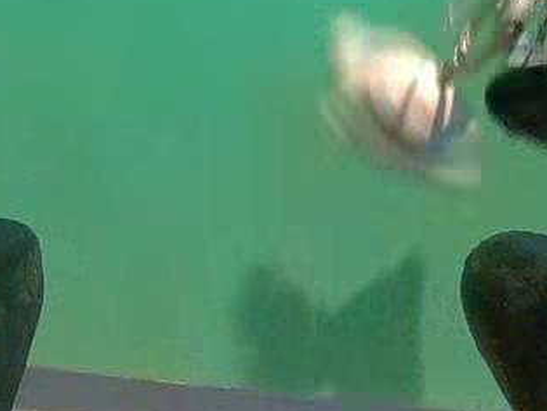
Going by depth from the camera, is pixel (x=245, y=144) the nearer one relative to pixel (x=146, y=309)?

Yes.

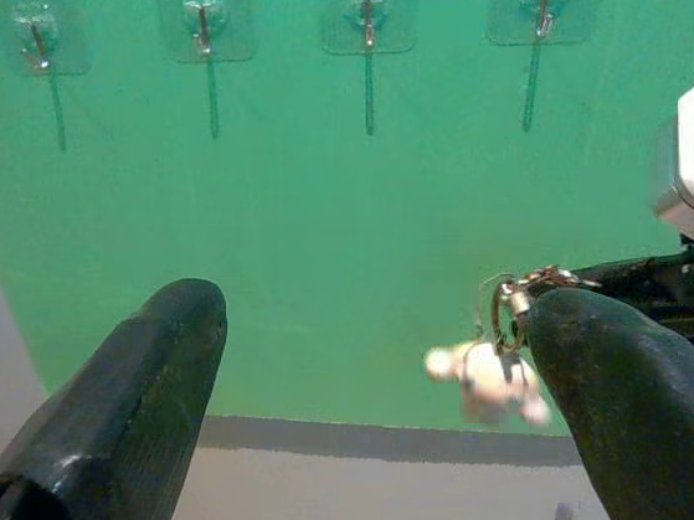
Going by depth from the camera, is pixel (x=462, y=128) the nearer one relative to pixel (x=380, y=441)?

Yes.

